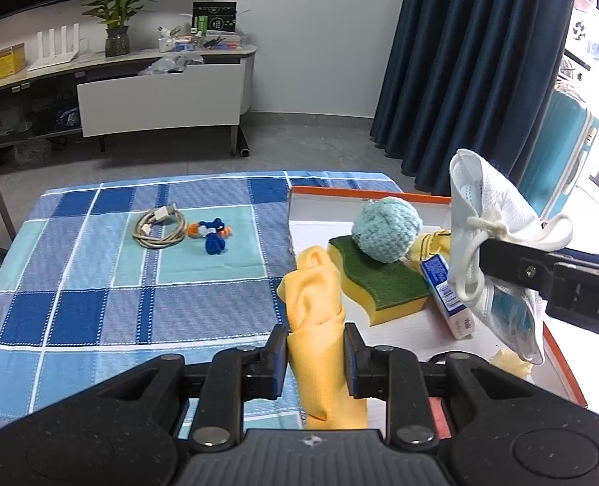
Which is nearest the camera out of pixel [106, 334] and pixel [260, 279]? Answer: Pixel [106, 334]
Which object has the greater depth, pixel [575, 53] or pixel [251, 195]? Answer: Pixel [575, 53]
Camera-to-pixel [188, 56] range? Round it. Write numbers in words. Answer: One hundred six centimetres
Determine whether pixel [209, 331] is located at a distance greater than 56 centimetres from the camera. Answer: No
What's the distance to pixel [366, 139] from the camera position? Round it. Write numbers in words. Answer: One hundred seventy-two centimetres
